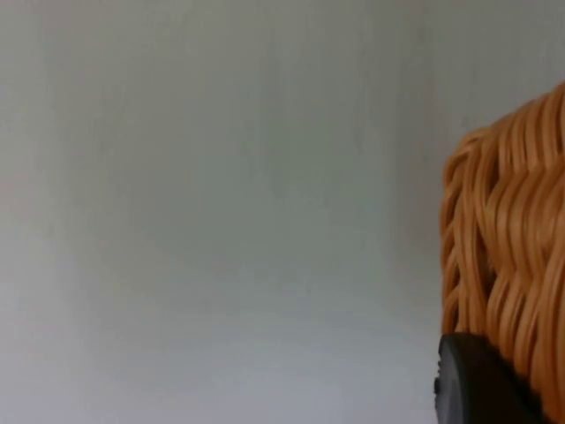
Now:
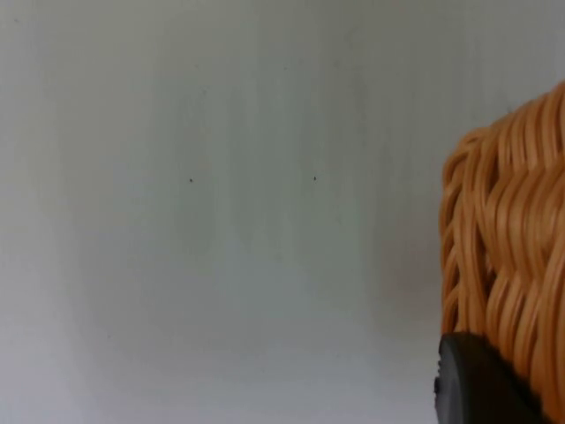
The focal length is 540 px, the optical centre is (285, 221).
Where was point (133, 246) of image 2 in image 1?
[154, 362]
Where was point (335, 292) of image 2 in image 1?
[326, 384]
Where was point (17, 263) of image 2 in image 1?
[65, 383]
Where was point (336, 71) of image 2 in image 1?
[322, 202]
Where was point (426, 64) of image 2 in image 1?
[406, 184]
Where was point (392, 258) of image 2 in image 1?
[379, 351]
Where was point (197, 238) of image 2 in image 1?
[206, 351]
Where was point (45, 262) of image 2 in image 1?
[86, 380]
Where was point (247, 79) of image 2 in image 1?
[245, 219]
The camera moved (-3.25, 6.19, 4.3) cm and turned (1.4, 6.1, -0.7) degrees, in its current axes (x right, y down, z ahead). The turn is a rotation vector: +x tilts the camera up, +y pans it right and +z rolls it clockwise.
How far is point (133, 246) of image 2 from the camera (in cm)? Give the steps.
Match in image 1: (154, 362)
Lens distortion: small
Corrected for the turn = (154, 362) rotated by (-1.4, -6.1, 0.7) degrees = (88, 379)
Disparity in y = 379 - 246 = 133 px
Pixels from centre = 379 - 221 = 158 px
Depth = (focal length * move down - pixels from centre * move ahead) / disparity = (540 * 6.19 - 158 * 4.3) / 133 = (3342.6 - 679.4) / 133 = 2663.2 / 133 = 20.0 cm
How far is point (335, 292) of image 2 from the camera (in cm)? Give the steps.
Match in image 1: (326, 384)
Lens distortion: small
Corrected for the turn = (326, 384) rotated by (-1.4, -6.1, 0.7) degrees = (266, 398)
Disparity in y = 398 - 292 = 106 px
Pixels from centre = 398 - 221 = 177 px
Depth = (focal length * move down - pixels from centre * move ahead) / disparity = (540 * 6.19 - 177 * 4.3) / 106 = (3342.6 - 761.1) / 106 = 2581.5 / 106 = 24.4 cm
